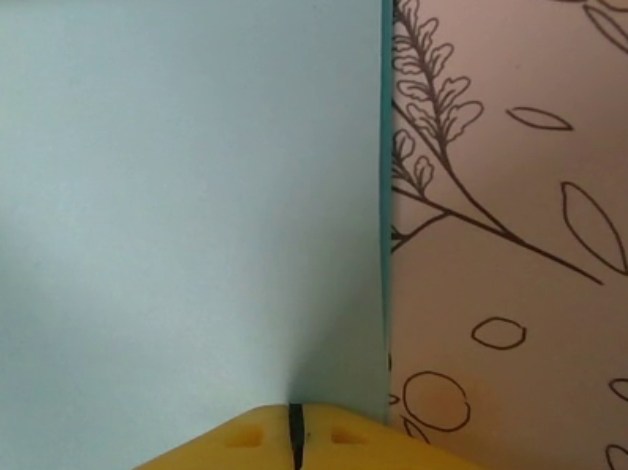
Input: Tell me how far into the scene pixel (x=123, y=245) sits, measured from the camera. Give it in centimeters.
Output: 10.1 cm, roughly.
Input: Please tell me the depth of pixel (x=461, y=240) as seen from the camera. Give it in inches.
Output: Pixel (x=461, y=240) sits about 2.9 in away.
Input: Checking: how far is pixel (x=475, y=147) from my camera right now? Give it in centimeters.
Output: Depth: 7.0 cm.
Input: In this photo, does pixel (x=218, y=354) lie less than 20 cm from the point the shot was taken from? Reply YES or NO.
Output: YES.
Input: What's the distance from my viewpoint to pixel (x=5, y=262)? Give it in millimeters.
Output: Close to 117 mm.
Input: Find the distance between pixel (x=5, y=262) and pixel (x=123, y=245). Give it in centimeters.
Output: Straight line: 3.3 cm.
